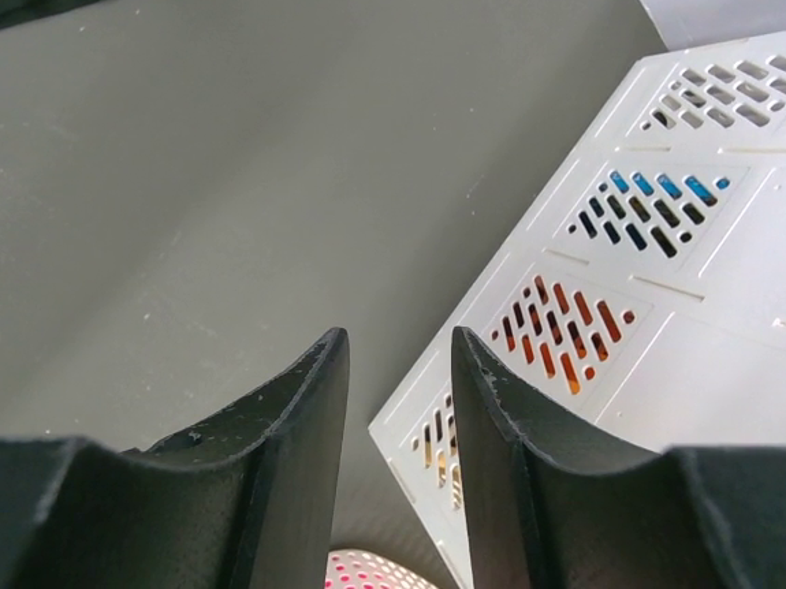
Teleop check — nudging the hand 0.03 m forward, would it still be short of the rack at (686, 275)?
Yep
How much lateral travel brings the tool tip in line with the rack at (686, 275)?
I need to move sideways to line up with the rack at (686, 275), and the move is 129 mm to the right.
